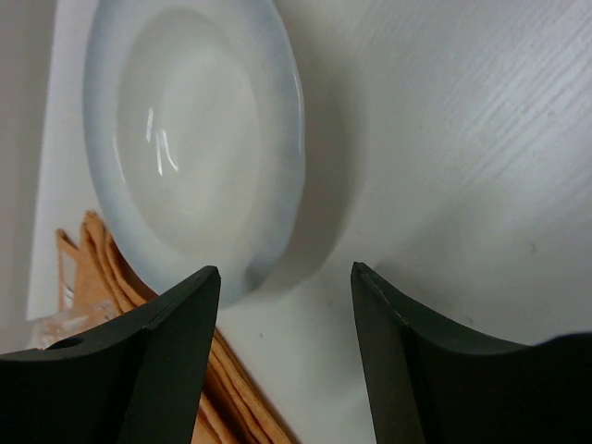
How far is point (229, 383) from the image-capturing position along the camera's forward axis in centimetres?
24.1

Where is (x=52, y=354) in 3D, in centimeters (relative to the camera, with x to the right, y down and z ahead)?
(-4.2, 2.2, 6.2)

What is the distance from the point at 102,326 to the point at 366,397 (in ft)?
0.46

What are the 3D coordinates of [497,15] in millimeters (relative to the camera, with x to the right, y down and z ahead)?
(65, -68, 118)

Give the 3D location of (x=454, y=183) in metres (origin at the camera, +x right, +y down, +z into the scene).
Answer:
(0.059, -0.015, 0.136)

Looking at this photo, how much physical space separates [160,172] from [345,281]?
0.14 metres

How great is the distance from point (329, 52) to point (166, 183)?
5.22 inches

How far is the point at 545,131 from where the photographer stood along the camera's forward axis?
4.55 inches

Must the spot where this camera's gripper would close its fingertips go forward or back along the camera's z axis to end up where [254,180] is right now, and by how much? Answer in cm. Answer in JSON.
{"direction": "forward", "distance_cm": 3.9}

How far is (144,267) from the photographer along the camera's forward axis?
9.16 inches

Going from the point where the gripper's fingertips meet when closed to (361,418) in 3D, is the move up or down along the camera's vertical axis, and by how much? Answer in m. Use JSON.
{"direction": "down", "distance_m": 0.081}

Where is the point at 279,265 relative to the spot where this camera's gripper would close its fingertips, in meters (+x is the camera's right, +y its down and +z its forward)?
(-0.005, 0.004, 0.056)

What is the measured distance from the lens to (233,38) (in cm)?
16.5

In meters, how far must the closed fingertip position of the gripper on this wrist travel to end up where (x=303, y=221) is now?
0.04

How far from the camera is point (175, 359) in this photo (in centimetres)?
9.5

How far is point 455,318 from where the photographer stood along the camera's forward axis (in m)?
0.15

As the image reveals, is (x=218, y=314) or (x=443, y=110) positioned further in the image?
(x=218, y=314)

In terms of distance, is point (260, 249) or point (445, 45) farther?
point (260, 249)

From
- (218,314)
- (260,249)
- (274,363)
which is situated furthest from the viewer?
(218,314)

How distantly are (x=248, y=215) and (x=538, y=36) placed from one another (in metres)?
0.14

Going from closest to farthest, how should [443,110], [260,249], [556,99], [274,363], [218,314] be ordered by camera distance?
1. [556,99]
2. [443,110]
3. [260,249]
4. [274,363]
5. [218,314]

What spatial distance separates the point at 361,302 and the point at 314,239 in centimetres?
6.3

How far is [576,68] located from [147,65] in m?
0.21

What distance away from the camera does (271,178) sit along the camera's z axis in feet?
0.55

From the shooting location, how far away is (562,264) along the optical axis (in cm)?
11.9

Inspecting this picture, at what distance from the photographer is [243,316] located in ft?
0.76

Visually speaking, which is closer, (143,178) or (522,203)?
(522,203)
